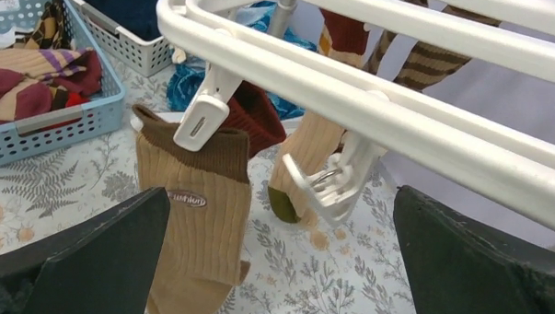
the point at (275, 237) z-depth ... 58.8 centimetres
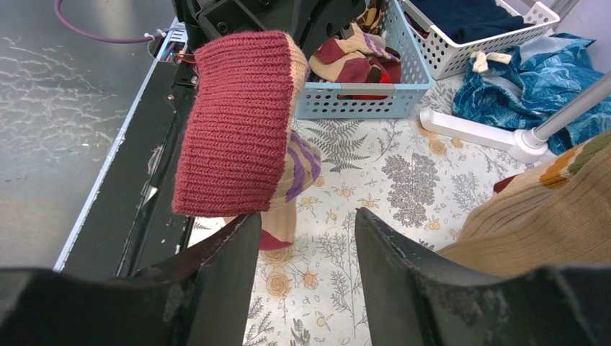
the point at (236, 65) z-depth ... 12.4 centimetres
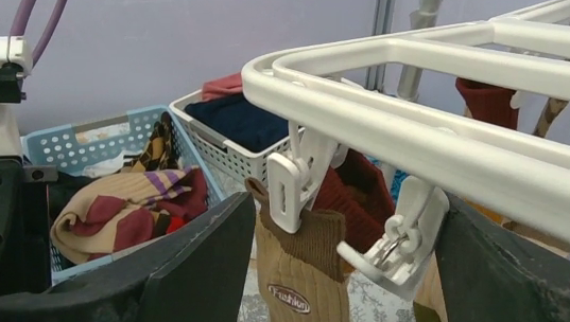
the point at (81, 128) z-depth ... 76.1 centimetres
